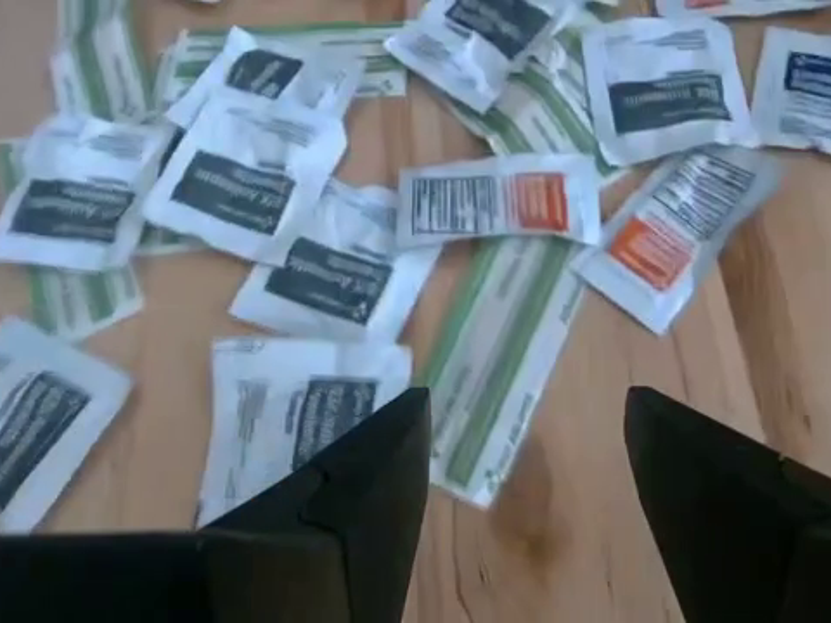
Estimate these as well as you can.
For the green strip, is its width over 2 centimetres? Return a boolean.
true
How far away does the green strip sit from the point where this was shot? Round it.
~16 centimetres
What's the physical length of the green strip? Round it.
~8 centimetres
